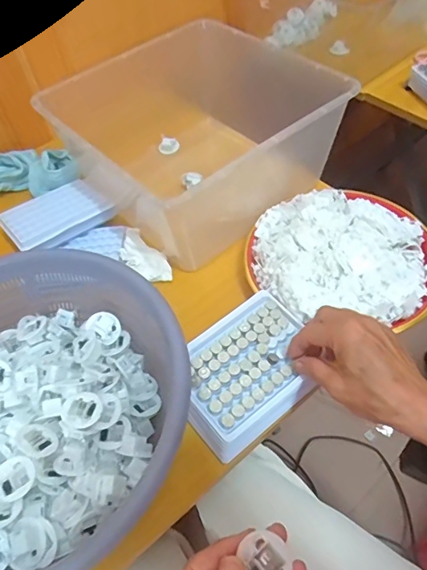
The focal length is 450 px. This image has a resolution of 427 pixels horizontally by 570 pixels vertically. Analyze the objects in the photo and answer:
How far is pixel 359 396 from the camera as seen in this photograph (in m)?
0.335

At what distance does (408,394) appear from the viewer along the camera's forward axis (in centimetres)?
32.0

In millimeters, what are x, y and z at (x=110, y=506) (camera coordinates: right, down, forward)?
(-78, 168, 342)

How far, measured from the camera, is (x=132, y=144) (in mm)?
682

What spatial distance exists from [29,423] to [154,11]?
2.266 feet

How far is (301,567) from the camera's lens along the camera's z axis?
10.26 inches

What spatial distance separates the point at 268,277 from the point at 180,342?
17.1 cm

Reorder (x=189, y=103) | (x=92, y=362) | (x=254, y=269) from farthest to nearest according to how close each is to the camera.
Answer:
(x=189, y=103), (x=254, y=269), (x=92, y=362)

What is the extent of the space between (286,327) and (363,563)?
0.226m

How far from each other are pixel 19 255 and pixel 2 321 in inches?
3.04

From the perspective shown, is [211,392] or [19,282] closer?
[211,392]

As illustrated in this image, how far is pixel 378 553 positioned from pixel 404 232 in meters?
0.338

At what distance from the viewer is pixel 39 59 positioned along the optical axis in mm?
672

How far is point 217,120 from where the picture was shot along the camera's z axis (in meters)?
0.725

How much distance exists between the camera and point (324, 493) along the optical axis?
826mm

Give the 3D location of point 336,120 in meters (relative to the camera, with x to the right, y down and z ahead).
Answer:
(0.155, -0.208, 0.566)

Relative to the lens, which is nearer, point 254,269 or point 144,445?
point 144,445

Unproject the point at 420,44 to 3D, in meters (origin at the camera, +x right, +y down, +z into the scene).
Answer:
(0.386, -0.447, 0.836)

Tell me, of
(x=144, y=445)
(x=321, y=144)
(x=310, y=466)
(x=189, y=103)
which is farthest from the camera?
(x=310, y=466)

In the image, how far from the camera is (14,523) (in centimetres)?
33.6

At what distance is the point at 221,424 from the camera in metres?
0.384

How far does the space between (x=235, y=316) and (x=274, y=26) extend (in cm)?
66.6

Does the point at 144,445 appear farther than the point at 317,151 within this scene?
No
